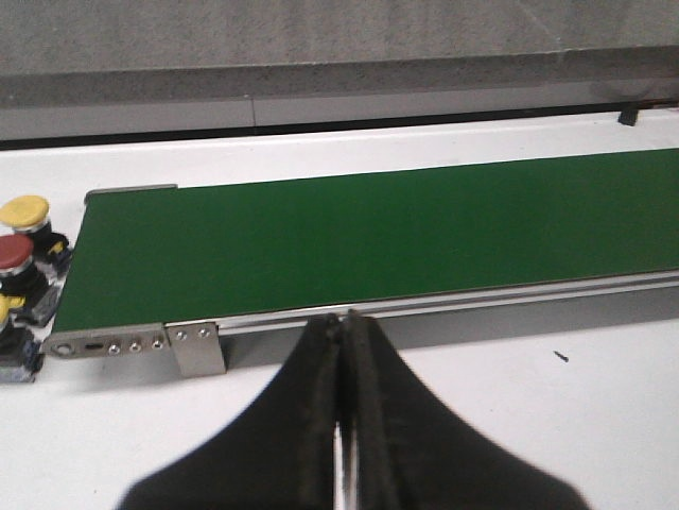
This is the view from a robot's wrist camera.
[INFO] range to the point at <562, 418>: 405 mm
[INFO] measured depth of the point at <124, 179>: 586 mm
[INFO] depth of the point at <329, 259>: 416 mm
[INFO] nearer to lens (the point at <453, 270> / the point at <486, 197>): the point at <453, 270>
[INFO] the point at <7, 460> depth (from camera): 367 mm
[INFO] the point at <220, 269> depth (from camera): 405 mm
